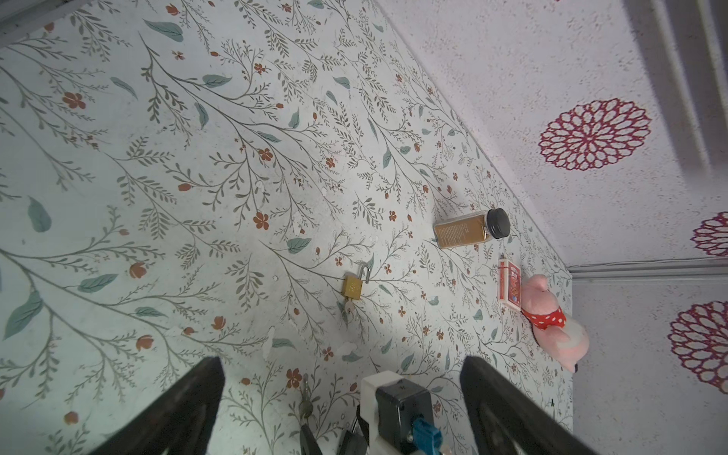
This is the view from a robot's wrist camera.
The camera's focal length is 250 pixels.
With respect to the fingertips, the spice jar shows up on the right side of the frame.
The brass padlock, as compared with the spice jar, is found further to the left in the image.
